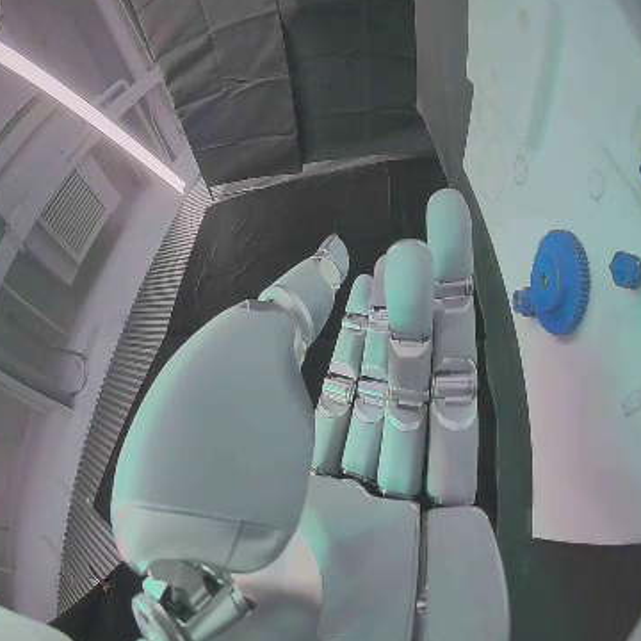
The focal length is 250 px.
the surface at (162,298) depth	118.5cm
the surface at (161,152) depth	211.0cm
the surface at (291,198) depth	121.5cm
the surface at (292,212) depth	115.0cm
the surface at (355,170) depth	115.5cm
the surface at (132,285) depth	135.7cm
